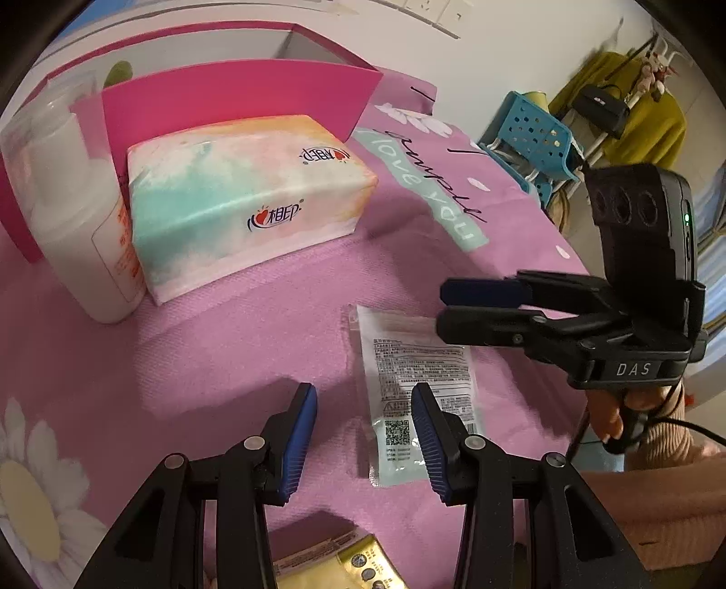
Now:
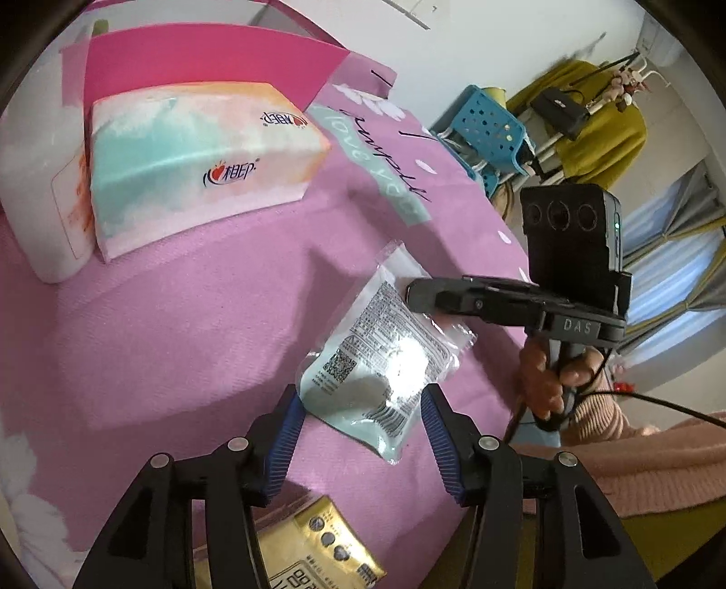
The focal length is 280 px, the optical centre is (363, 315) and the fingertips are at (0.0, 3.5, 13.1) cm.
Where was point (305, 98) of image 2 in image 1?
[346, 128]
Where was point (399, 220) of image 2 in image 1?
[455, 247]
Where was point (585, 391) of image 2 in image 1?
[658, 415]
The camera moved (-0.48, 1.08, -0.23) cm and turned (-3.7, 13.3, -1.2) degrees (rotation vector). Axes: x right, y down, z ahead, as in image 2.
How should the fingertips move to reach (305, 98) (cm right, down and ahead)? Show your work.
Same point in image 1: (346, 128)
Lens distortion: too large to triangulate
Depth by eye: about 17.6 cm
Right of the camera: about -4.8 cm
Down from the camera: about -18.0 cm
From the fingertips = (right, down, depth) - fingertips = (-4.8, -18.0, 17.6) - (0.0, 3.5, 13.1) = (-4.8, -21.5, 4.5) cm
If I closed now, would that point be between the fingertips? no
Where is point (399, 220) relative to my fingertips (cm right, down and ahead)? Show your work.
Same point in image 1: (455, 247)
Lens distortion: too large to triangulate
Depth by eye: about 22.7 cm
Right of the camera: about 3.0 cm
Down from the camera: about -8.1 cm
From the fingertips = (right, down, depth) - fingertips = (3.0, -8.1, 22.7) - (0.0, 3.5, 13.1) = (3.0, -11.6, 9.6) cm
If I closed now, would that point be between the fingertips? no
